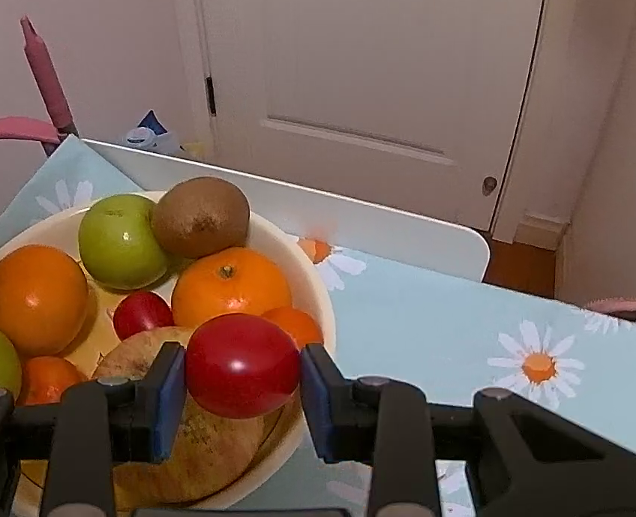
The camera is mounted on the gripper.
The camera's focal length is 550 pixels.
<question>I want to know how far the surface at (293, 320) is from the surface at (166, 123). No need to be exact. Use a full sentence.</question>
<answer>In the real scene, the surface at (293, 320) and the surface at (166, 123) are separated by 1.2 m, point to point.</answer>
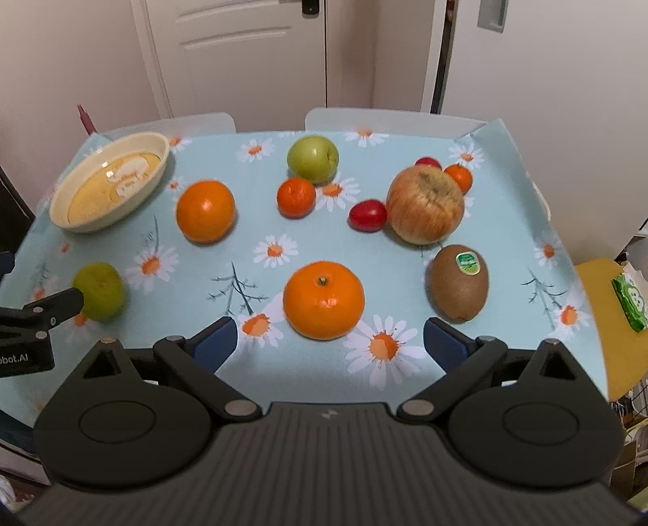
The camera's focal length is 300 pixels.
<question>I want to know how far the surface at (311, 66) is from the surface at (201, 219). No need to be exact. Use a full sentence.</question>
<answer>In the real scene, the surface at (311, 66) and the surface at (201, 219) are separated by 1.1 m, point to point.</answer>
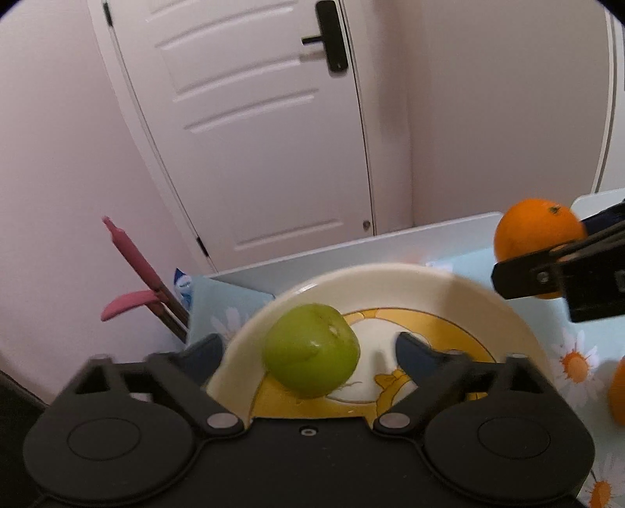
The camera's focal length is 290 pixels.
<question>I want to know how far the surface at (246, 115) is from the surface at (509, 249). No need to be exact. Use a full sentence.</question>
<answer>In the real scene, the surface at (246, 115) and the surface at (509, 249) are separated by 1.0 m, point to point.</answer>
